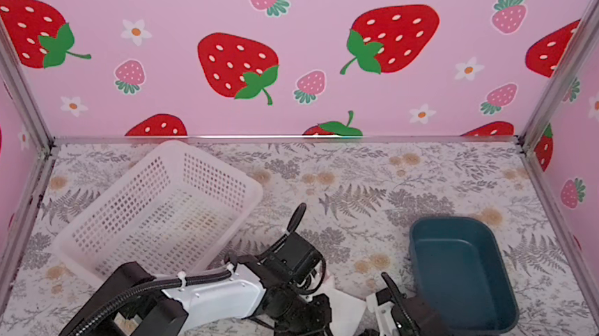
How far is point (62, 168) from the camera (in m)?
1.19
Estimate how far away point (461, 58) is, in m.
1.12
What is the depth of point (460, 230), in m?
1.00
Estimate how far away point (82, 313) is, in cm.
52.9
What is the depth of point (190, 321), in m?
0.58
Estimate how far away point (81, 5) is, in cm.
100.5
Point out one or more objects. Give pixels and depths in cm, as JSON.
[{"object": "dark teal plastic bin", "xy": [459, 265], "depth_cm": 101.0}]
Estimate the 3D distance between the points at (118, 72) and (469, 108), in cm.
82.3
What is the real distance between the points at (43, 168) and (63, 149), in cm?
6.8
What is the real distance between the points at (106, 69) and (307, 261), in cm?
65.7
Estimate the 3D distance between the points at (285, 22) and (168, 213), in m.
0.47
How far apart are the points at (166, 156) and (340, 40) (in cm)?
44.8
